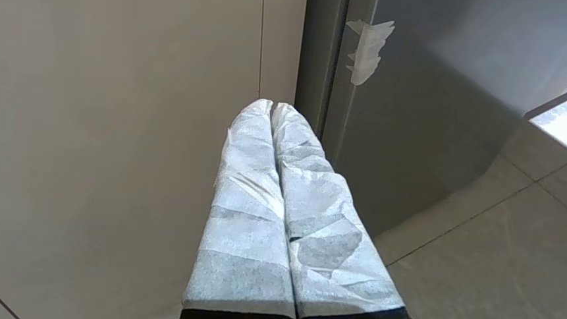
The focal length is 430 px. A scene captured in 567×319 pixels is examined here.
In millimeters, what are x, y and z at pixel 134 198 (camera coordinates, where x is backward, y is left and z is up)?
(-657, 234, -60)

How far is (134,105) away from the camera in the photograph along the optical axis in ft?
1.743

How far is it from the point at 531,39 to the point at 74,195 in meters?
0.851

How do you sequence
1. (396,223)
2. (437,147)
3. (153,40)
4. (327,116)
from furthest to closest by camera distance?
(396,223), (437,147), (327,116), (153,40)

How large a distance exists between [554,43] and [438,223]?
542mm

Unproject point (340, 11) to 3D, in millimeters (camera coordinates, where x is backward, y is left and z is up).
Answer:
(-585, -76, 200)

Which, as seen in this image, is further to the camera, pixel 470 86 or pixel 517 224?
pixel 517 224

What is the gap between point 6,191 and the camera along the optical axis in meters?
0.508

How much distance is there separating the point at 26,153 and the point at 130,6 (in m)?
0.219

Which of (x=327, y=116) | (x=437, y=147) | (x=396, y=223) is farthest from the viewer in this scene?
(x=396, y=223)

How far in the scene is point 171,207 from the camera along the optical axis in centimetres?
72.9

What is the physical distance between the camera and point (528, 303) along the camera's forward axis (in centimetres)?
113.1

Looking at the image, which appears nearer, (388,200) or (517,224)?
(388,200)

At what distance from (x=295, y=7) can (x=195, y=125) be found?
0.710ft

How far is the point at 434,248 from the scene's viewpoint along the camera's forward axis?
1209 mm

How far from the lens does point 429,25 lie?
62.4cm

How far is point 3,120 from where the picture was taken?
1.439 ft

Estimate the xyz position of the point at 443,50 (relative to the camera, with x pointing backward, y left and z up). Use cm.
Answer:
(-69.7, -24.6, 17.1)

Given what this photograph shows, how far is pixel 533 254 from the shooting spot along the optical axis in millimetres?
1222

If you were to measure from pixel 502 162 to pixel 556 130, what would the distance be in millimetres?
277

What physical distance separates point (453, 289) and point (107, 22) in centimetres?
103.5

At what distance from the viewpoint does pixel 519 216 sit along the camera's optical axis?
1.300 metres
